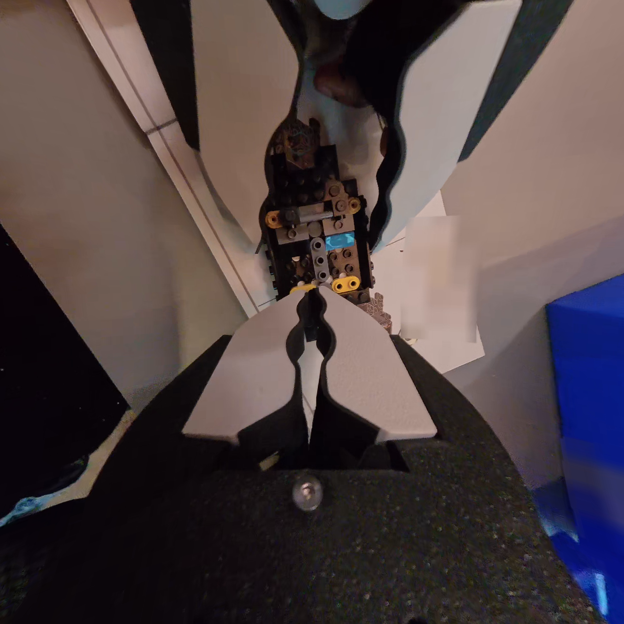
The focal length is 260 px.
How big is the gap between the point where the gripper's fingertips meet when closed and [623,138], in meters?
0.20

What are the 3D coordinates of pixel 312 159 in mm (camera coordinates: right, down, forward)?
(0, -77, 132)

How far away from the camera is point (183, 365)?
15.6 centimetres

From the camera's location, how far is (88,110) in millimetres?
119

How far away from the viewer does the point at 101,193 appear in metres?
0.13

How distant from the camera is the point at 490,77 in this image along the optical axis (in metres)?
0.08

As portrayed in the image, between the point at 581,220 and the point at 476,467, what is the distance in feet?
0.63

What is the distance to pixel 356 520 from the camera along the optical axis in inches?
1.81

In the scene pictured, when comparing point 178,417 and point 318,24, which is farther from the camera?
point 318,24

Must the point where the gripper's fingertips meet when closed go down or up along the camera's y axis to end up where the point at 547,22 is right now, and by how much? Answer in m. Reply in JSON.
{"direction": "up", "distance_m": 0.065}

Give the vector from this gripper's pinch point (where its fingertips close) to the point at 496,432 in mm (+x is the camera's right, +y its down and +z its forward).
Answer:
(143, 102, 57)

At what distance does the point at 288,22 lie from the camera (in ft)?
0.21

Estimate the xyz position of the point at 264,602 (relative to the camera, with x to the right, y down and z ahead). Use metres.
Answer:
(-0.007, 0.042, 0.038)

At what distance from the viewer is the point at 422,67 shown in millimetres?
73

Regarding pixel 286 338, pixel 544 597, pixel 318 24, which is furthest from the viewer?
pixel 318 24

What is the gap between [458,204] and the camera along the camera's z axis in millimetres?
151

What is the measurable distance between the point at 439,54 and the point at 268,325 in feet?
0.31

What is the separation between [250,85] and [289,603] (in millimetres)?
110

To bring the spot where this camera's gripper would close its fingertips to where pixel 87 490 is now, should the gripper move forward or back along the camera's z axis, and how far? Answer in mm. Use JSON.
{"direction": "forward", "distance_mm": 738}

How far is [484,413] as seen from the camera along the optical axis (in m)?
0.19

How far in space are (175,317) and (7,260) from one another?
0.274 ft

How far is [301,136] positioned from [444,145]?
69 mm

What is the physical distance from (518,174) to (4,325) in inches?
11.53

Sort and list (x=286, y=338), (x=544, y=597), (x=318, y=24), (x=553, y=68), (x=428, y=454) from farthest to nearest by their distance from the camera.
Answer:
(x=553, y=68)
(x=318, y=24)
(x=286, y=338)
(x=428, y=454)
(x=544, y=597)

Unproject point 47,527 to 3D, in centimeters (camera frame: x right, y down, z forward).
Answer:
(-20.9, 17.1, 20.7)

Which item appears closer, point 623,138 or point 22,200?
point 22,200

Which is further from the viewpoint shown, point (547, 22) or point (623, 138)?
point (623, 138)
